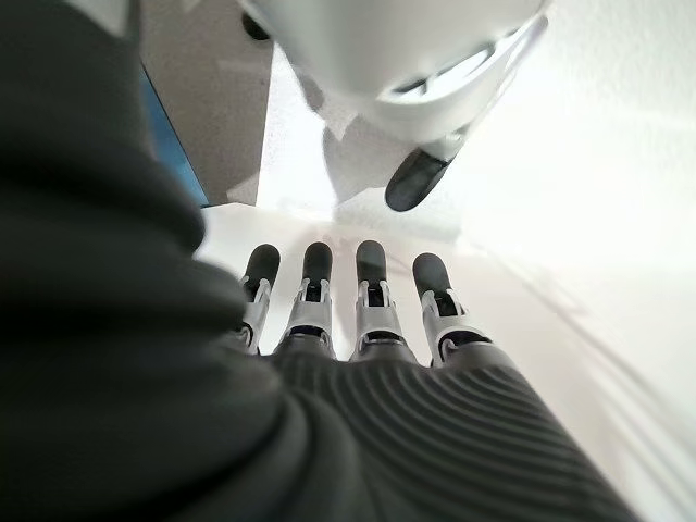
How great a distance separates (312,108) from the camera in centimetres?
55.7

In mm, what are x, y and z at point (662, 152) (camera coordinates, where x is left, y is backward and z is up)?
(-513, -477, 165)

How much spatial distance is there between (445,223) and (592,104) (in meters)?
0.266

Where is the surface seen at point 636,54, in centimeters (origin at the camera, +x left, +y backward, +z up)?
(-45.6, -45.4, 29.9)

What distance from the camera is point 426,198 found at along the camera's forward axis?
1.845ft

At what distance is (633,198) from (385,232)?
0.380 meters

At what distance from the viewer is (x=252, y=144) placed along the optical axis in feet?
1.939

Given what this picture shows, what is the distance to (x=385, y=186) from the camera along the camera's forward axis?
557 millimetres

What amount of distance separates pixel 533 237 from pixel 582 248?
2.96 inches

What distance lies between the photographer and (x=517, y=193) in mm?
533

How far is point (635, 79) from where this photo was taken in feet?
1.516

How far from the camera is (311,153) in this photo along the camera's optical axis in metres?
0.574

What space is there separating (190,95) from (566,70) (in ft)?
2.015

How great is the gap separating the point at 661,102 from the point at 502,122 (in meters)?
0.218

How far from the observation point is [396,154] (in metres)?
0.541

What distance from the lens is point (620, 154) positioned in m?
0.490

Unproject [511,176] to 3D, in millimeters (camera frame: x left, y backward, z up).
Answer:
(-311, -529, 140)

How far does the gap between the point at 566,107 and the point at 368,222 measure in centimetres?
34.2
